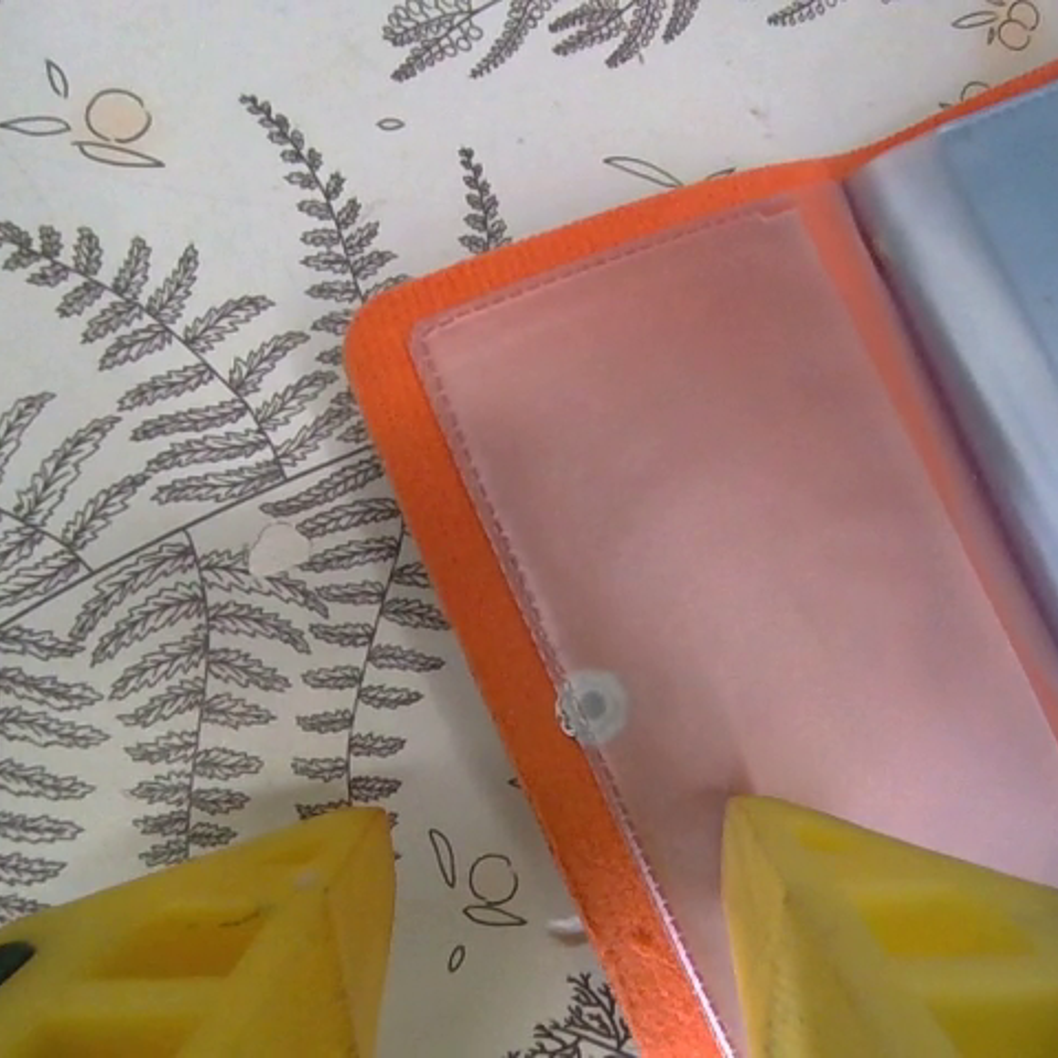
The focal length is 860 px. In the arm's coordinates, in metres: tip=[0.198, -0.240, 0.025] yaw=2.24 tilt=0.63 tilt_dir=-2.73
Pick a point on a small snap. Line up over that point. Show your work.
Small snap: at (591, 706)
Going straight down, the gripper lands at: (556, 841)
Offset right in the picture ≈ 0.004 m
Offset up in the picture ≈ 0.015 m
Picture right, in the arm's axes = (cos(yaw), sin(yaw)) = (cos(2.24), sin(2.24)) = (-0.620, 0.784)
Picture up, in the arm's axes = (-sin(yaw), cos(yaw)) = (-0.784, -0.620)
Move = offset right × picture right + offset up × picture up = 0.004 × (-0.620, 0.784) + 0.015 × (-0.784, -0.620) = (-0.014, -0.006) m
Target = tip + move = (0.198, -0.240) + (-0.014, -0.006) = (0.184, -0.246) m
Distance to move = √((-0.014)² + (-0.006)²) = 0.015 m
Lined up to begin with (within 0.02 m)? 0.015 < 0.02, so yes
